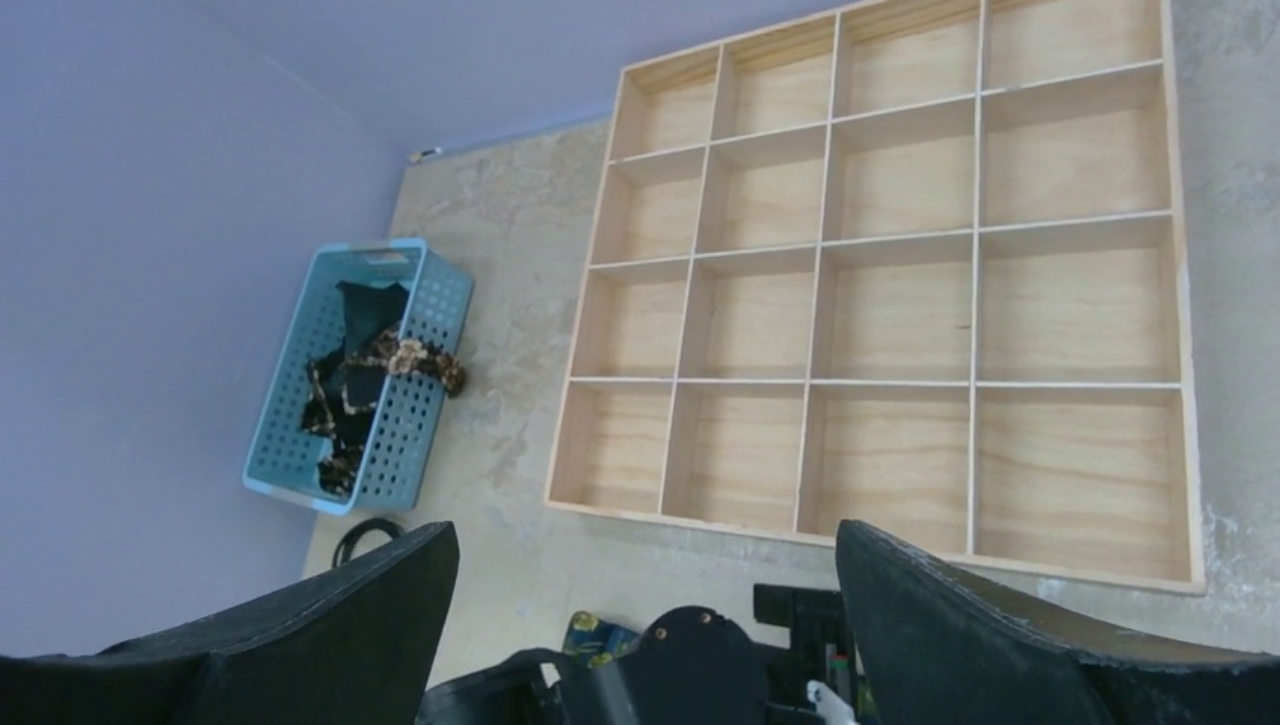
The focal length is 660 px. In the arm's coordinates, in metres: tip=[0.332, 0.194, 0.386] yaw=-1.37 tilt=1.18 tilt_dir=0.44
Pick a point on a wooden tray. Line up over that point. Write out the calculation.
Wooden tray: pixel (882, 339)
Spot straight below the gripper: (921, 597)
Error right in the picture ≈ 0.002 m
Error up in the picture ≈ 0.187 m
Picture right, in the arm's axes = (cos(yaw), sin(yaw)) = (cos(-1.37), sin(-1.37)) = (0.199, -0.980)
Picture up, in the arm's axes = (-sin(yaw), cos(yaw)) = (0.980, 0.199)
Move = error right × picture right + error up × picture up = 0.002 × (0.199, -0.980) + 0.187 × (0.980, 0.199) = (0.184, 0.035) m
Target = tip + move = (0.332, 0.194) + (0.184, 0.035) = (0.516, 0.229) m
Length of the move = √(0.184² + 0.035²) = 0.187 m
Lined up already (within 0.02 m)? 0.187 ≥ 0.02, so no
